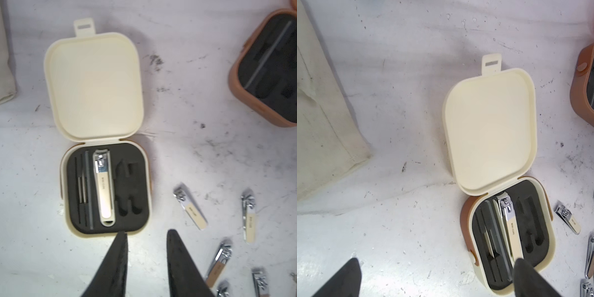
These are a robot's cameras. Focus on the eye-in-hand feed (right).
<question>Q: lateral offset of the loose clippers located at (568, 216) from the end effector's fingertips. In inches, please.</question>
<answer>Estimate: 6.7 inches to the right.</answer>
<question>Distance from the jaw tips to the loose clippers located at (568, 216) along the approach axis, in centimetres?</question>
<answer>Looks like 13.1 centimetres.</answer>
